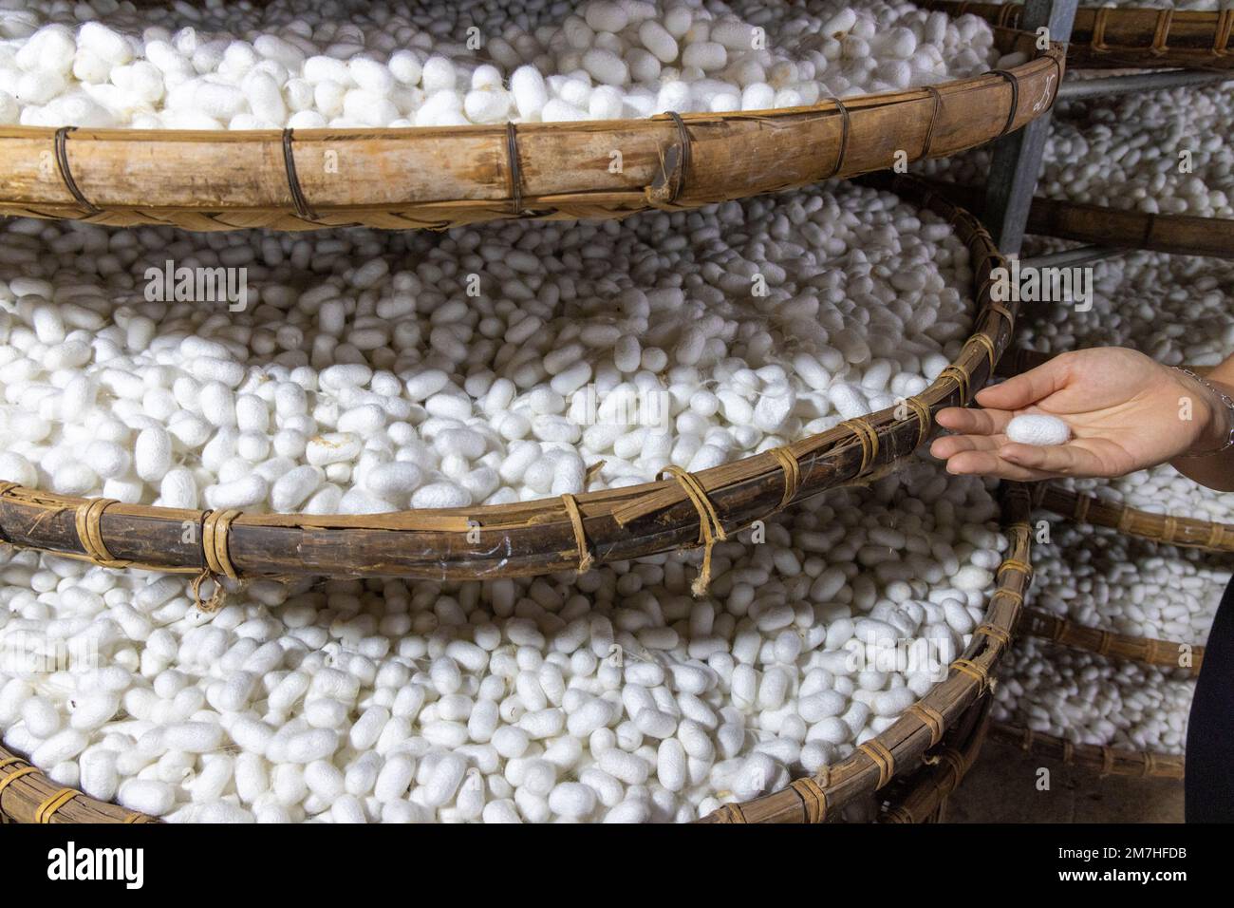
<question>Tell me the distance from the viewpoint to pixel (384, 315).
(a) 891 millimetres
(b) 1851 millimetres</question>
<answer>a</answer>
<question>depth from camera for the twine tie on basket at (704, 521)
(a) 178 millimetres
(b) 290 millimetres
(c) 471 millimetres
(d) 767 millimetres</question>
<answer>d</answer>
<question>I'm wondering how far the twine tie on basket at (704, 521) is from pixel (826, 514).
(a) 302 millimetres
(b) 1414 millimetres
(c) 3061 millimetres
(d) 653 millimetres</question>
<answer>a</answer>
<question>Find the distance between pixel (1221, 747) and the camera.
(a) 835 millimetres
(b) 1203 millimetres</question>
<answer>a</answer>
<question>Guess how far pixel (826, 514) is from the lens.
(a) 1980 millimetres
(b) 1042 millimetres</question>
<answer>b</answer>
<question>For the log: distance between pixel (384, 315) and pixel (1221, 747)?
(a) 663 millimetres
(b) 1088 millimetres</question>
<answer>a</answer>
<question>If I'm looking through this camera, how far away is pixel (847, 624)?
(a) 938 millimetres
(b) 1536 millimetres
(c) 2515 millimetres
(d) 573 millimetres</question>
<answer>a</answer>
